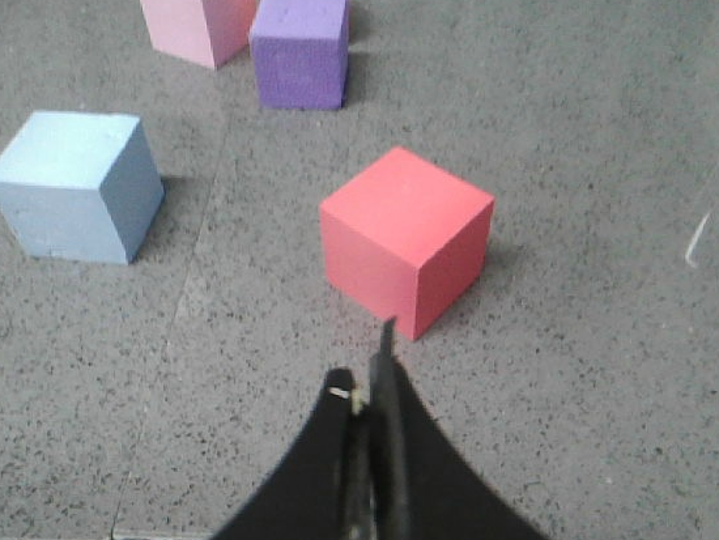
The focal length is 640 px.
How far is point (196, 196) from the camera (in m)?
0.400
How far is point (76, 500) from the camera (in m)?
0.276
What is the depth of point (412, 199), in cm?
31.0
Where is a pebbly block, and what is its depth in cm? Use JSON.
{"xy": [300, 29], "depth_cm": 42.2}
